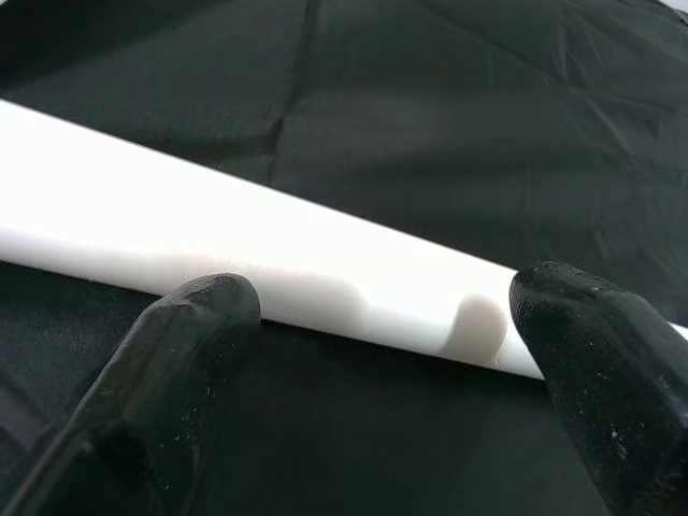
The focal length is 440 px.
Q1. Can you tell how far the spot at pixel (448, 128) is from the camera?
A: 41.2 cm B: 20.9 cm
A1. B

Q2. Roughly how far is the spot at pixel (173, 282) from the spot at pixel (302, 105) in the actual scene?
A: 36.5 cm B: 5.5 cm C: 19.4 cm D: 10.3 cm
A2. D

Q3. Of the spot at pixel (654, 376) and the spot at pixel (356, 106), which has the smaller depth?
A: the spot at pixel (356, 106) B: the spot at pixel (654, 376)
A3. B

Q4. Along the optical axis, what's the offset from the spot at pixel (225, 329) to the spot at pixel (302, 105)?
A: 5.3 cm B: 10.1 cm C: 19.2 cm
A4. B

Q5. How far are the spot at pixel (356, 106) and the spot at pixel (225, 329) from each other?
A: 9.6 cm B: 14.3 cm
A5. B

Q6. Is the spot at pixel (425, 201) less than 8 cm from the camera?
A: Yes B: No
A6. B

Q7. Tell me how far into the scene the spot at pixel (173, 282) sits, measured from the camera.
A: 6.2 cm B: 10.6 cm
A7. B

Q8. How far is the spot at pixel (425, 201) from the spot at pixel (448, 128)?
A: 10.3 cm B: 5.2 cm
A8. B

